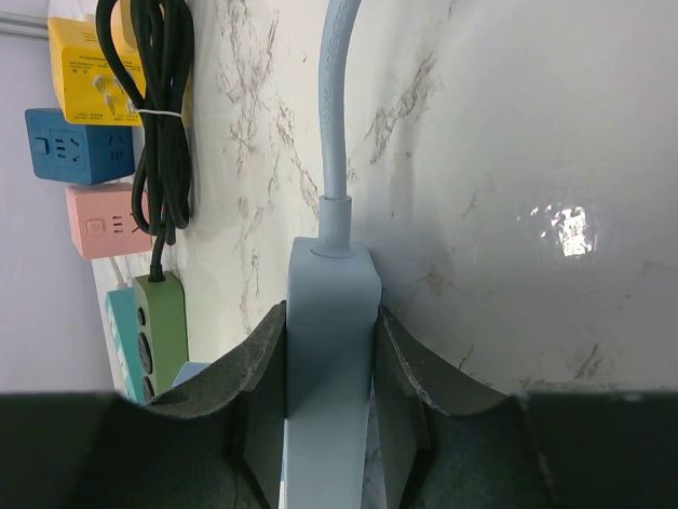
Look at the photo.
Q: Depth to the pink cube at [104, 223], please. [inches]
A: 14.7 inches
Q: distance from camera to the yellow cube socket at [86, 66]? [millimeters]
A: 310 millimeters
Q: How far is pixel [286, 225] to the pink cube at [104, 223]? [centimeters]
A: 25.2 centimeters
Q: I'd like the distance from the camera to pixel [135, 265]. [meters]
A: 0.474 meters
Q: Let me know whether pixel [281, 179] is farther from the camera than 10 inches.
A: no
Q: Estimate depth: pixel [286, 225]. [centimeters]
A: 20.1 centimeters
